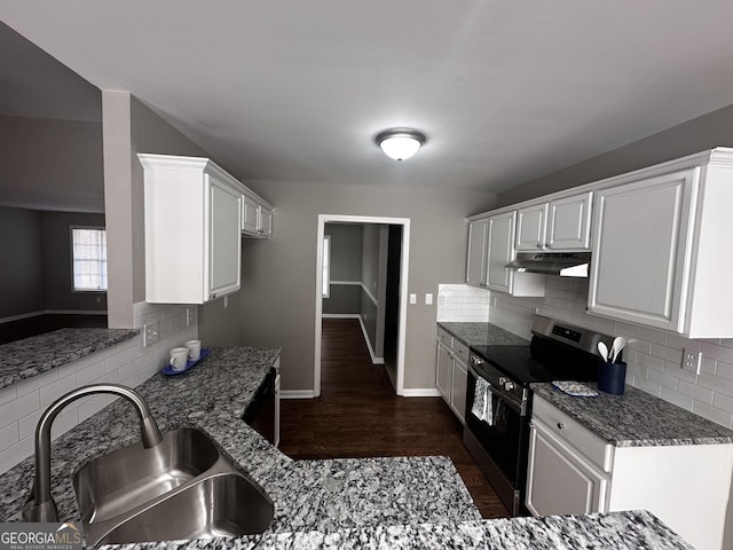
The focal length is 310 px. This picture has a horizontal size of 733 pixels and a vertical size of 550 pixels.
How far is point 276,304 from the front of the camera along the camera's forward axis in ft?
11.5

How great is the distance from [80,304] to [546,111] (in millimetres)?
9411

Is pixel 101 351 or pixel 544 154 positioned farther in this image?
pixel 544 154

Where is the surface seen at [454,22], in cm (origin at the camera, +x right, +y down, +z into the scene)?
(30, -85, 104)

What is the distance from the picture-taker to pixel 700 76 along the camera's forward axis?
1.28 m

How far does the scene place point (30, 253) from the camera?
6488 mm

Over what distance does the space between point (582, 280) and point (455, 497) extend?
2.06 m

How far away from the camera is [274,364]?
2418mm

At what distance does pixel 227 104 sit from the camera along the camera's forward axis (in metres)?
1.67

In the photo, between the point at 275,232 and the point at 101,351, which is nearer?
the point at 101,351

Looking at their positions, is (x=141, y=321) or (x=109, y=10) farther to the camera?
(x=141, y=321)

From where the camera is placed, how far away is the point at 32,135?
2.21 metres

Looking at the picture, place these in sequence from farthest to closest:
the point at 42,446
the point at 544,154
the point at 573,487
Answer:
the point at 544,154 > the point at 573,487 > the point at 42,446

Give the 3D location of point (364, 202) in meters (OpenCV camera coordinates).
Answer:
(-0.02, -0.82, 3.48)

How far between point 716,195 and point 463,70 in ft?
3.93

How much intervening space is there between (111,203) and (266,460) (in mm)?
1481

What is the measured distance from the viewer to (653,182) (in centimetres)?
150

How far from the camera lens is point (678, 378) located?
166 cm

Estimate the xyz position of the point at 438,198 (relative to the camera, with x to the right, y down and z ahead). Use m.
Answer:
(0.83, -0.89, 3.58)

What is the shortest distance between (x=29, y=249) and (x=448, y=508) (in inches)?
364

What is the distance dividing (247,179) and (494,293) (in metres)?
3.04

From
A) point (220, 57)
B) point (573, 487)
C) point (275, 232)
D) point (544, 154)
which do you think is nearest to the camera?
point (220, 57)

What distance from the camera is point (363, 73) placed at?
1.35 metres
